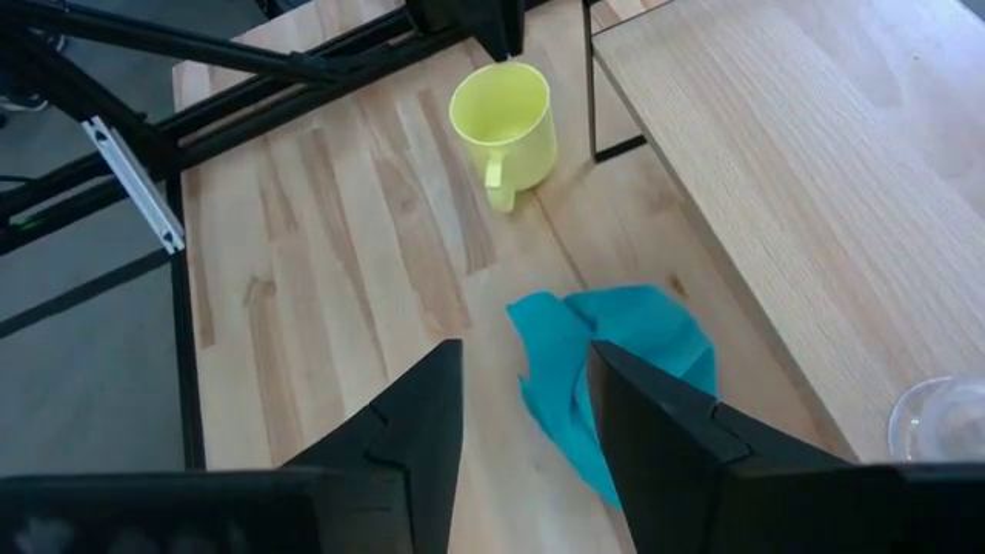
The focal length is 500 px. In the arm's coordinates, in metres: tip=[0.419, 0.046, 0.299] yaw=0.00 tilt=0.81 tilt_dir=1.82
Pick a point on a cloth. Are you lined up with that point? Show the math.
Cloth: at (644, 327)
Going straight down, the gripper lands at: (606, 457)
Offset right in the image ≈ 0.036 m
Offset up in the image ≈ 0.084 m
Image right, in the arm's axes = (cos(yaw), sin(yaw)) = (cos(0.00), sin(0.00)) = (1.000, 0.000)
Image up, in the arm's axes = (-sin(yaw), cos(yaw)) = (0.000, 1.000)
Move = offset right * image right + offset up * image up = 0.036 * (1.000, 0.000) + 0.084 * (0.000, 1.000) = (0.036, 0.084) m
Target = tip + move = (0.419, 0.046) + (0.036, 0.084) = (0.455, 0.130) m
Length of the move = sqrt(0.036^2 + 0.084^2) = 0.091 m
Lined up (within 0.02 m)? 0.091 >= 0.02, so no
